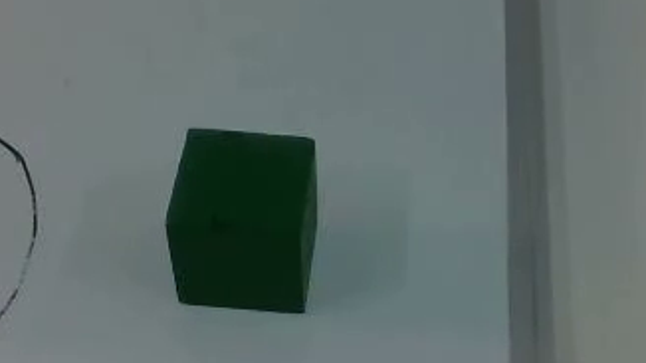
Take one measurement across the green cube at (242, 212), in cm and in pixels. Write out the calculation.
True size ≈ 6.9 cm
Edges: (235, 309), (249, 131)
Size in the image = √((249 - 235)² + (309 - 131)²) = 179 px
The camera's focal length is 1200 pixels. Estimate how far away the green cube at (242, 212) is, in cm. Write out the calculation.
Distance from the camera = focal length × true size / size in the image = 1200 × 6.9 / 179 = 46.3 cm
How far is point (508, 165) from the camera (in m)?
0.517
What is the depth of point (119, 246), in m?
0.493
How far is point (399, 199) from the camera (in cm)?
50.5
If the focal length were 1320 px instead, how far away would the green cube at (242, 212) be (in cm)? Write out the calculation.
Distance from the camera = focal length × true size / size in the image = 1320 × 6.9 / 179 = 50.9 cm
